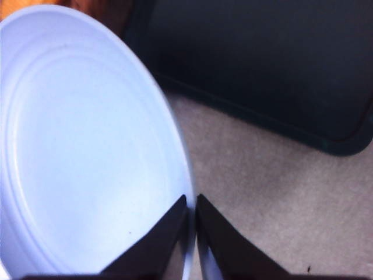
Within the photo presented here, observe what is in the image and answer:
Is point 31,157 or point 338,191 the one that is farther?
point 338,191

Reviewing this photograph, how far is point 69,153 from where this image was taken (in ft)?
0.553

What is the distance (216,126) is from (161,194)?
0.135 meters

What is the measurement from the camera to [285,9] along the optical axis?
0.248 metres

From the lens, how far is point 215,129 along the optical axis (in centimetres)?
26.2

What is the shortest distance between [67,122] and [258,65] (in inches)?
6.99

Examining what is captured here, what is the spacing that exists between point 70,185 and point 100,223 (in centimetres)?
3.2

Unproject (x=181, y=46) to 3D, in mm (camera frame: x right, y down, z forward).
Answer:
(-10, -98, 278)

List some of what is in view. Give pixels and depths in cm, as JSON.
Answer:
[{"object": "plate", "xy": [88, 146], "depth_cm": 16.0}]

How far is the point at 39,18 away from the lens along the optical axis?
0.135 metres

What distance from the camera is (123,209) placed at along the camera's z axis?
0.512 ft

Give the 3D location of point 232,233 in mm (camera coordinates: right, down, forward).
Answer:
(13, 30, 84)

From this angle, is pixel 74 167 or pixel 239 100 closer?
pixel 74 167

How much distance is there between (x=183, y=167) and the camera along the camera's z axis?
106mm

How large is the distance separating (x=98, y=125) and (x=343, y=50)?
21.5 cm

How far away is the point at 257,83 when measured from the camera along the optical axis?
0.252 meters

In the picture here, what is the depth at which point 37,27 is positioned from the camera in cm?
14.0

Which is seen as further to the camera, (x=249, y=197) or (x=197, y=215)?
(x=249, y=197)
